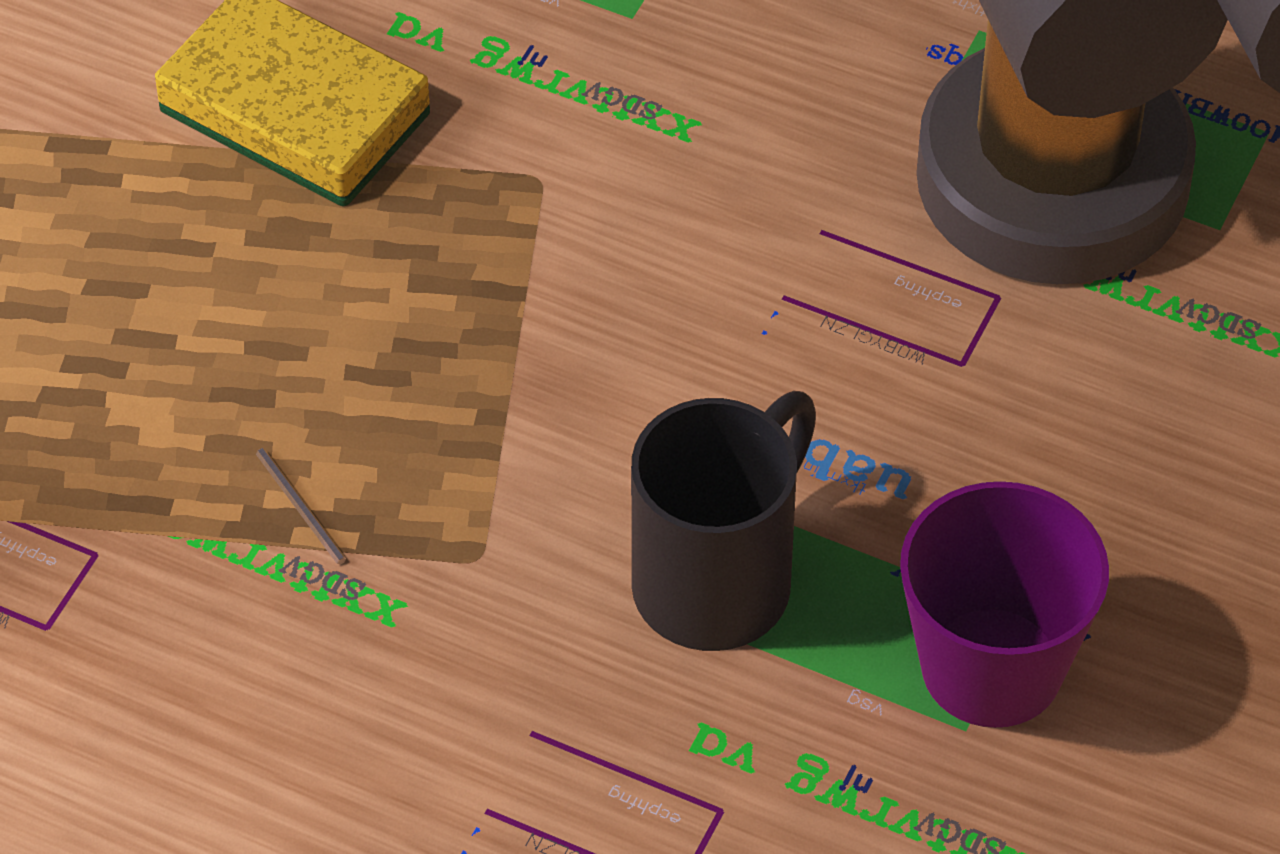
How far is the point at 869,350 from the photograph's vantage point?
1.88 metres

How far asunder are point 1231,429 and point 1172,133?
146mm

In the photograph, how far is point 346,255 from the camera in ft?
6.26

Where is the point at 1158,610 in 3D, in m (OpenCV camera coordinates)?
(0.222, 0.078, 1.796)

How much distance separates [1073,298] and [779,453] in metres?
0.21

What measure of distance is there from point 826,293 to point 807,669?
20.1 cm

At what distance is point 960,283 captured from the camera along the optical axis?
1.90 metres

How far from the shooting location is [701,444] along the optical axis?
1.77 meters

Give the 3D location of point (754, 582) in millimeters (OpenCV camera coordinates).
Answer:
(48, 65, 1750)

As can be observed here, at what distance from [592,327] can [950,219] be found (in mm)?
169

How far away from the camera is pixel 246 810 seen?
1738mm

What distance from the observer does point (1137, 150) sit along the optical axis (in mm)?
1900

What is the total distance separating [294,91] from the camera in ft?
6.34

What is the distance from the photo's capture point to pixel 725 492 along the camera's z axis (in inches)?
70.92

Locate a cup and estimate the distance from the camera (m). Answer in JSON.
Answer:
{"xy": [1000, 598], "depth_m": 1.786}

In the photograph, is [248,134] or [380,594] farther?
[248,134]
